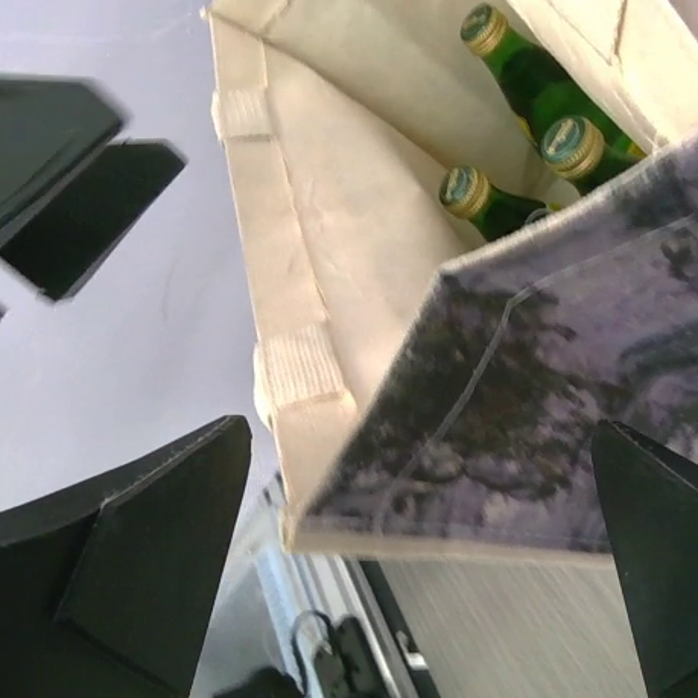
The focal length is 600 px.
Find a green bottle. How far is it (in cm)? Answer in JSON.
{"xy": [577, 154], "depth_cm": 28.2}
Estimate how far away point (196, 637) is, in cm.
11.6
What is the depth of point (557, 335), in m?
0.17
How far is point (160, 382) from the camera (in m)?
0.57
